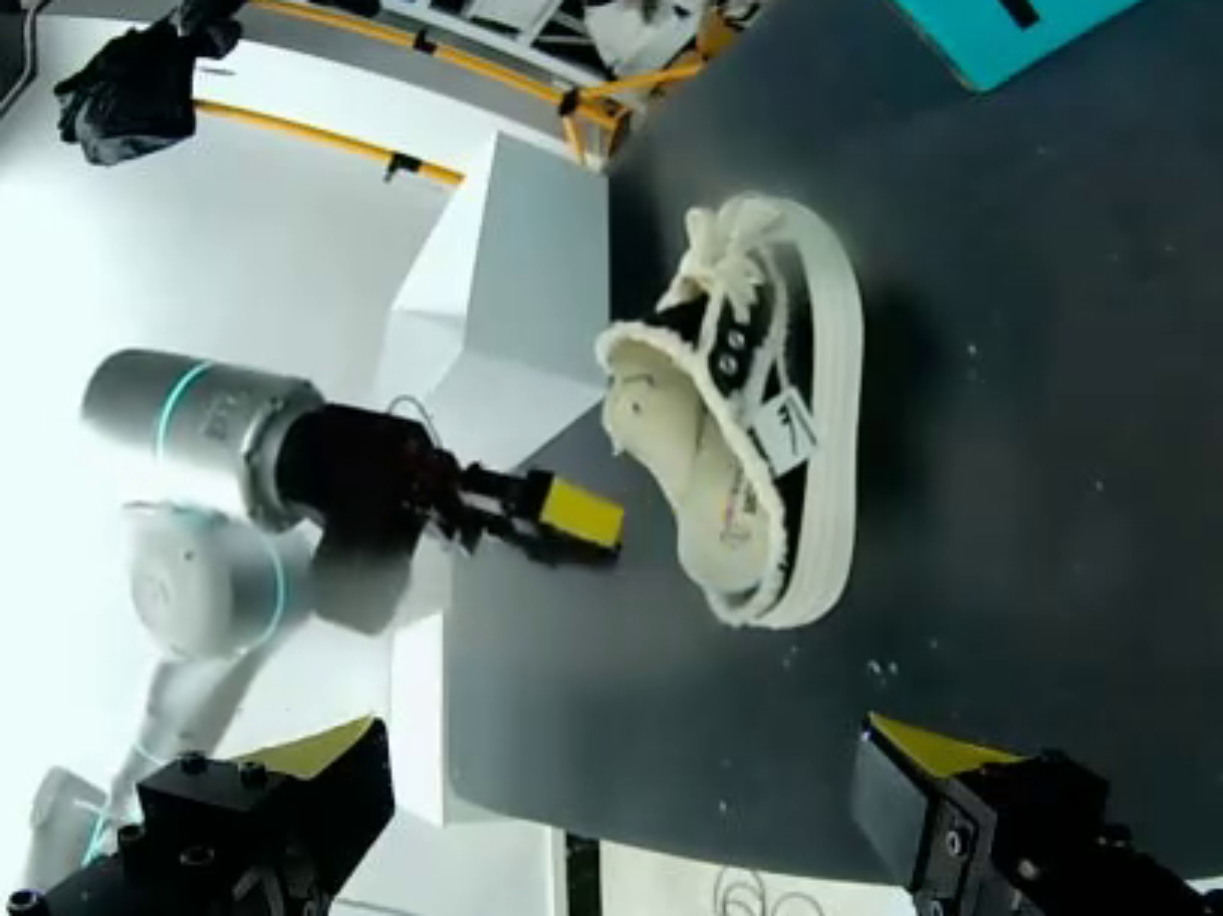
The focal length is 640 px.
What's the shoe at pixel (733, 387)'s width? A rough figure will do.
Answer:
0.14 metres
